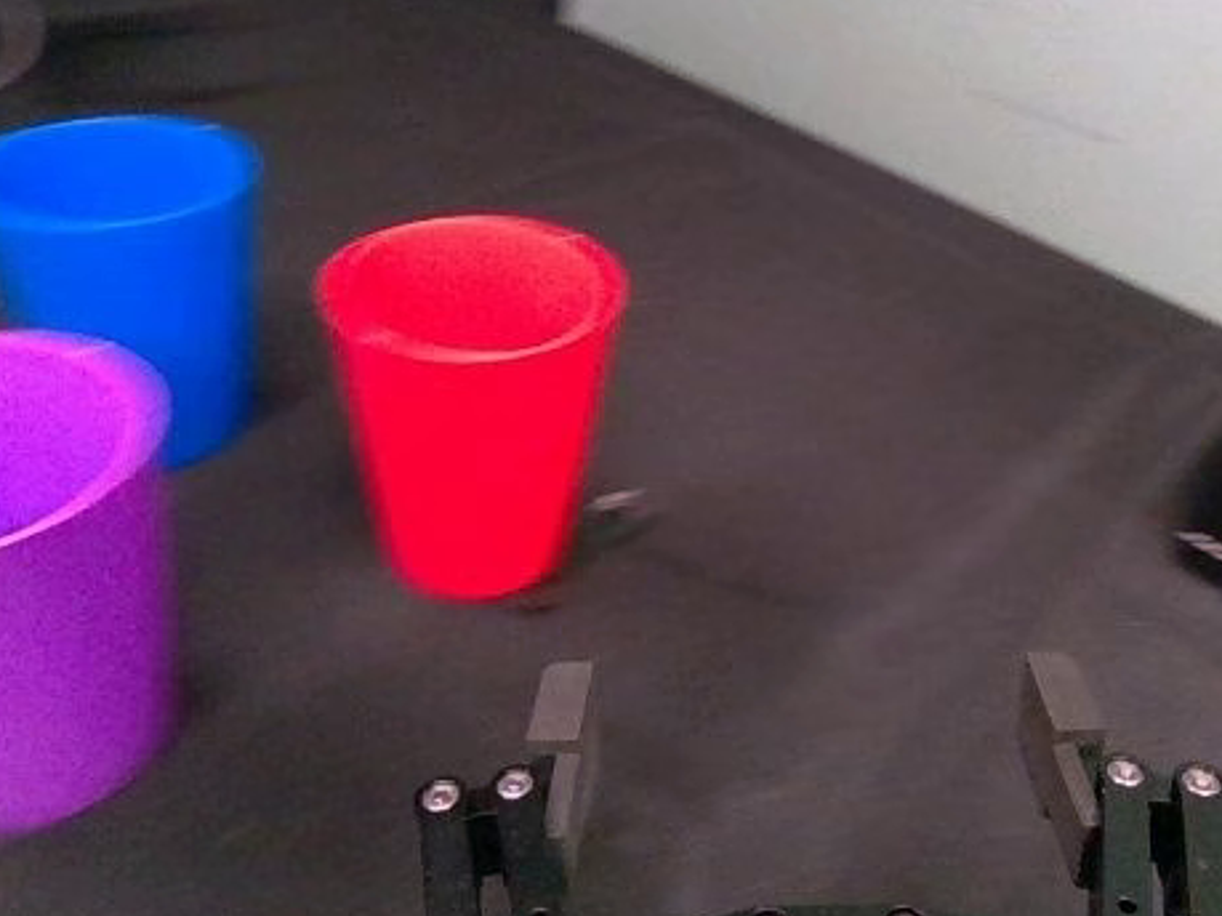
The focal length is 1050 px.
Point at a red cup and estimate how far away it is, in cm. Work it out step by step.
Position in the image: (469, 326)
Edges: (452, 216), (546, 575)
Apparent size = √((546 - 452)² + (575 - 216)²) = 371 px
Real size ≈ 9.5 cm
Depth = focal length · real size / apparent size = 1050 · 9.5 / 371 = 26.9 cm
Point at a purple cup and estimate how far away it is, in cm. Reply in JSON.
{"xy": [25, 541], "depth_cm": 16.0}
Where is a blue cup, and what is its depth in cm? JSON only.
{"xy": [107, 227], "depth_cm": 23.6}
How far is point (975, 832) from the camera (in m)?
0.236
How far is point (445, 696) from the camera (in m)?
0.244
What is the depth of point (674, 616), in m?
0.275
